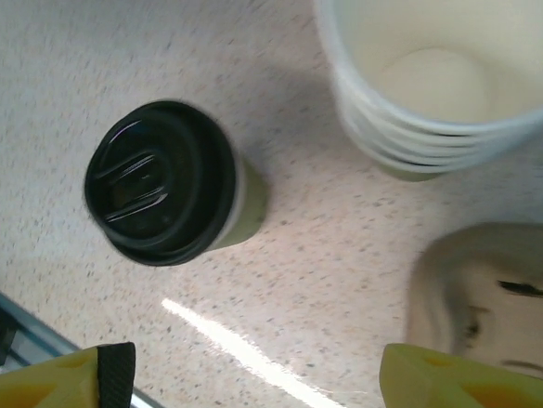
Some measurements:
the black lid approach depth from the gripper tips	0.106 metres.
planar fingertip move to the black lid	Left 0.046 metres, then up 0.013 metres.
